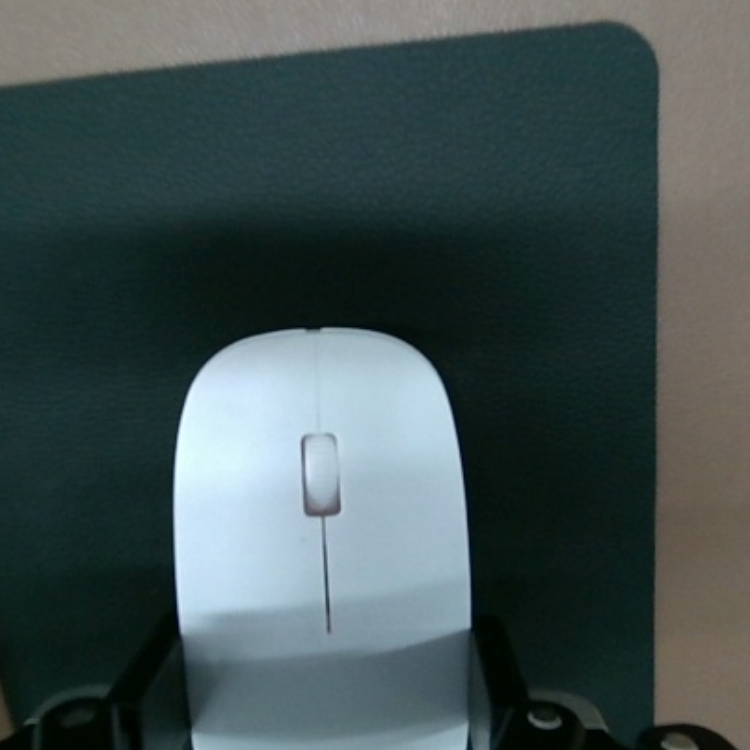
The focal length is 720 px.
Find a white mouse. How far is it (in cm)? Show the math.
Pixel: (322, 544)
Edge pixels: (175, 572), (468, 572)
Size in pixels = 468 − 175 = 293 px
Real size ≈ 5.6 cm
Depth = focal length × real size ÷ size in pixels = 720 × 5.6 ÷ 293 = 13.8 cm
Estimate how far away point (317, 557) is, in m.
0.137
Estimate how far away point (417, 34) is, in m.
0.135
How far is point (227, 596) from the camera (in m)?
0.136
